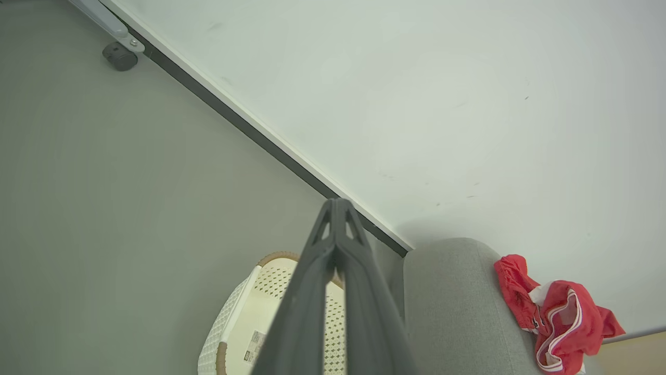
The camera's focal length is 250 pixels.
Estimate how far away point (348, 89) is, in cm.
58.9
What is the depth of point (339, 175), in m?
0.748
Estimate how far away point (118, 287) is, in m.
0.369
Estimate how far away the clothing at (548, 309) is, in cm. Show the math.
Real span ≈ 14.3 cm
Endpoints: (521, 327), (584, 287)
Span in pixels = √((584 − 521)² + (327 − 287)²) = 75 px
Distance from the camera = focal length × real span / span in pixels = 250 × 14.3 / 75 = 47.7 cm
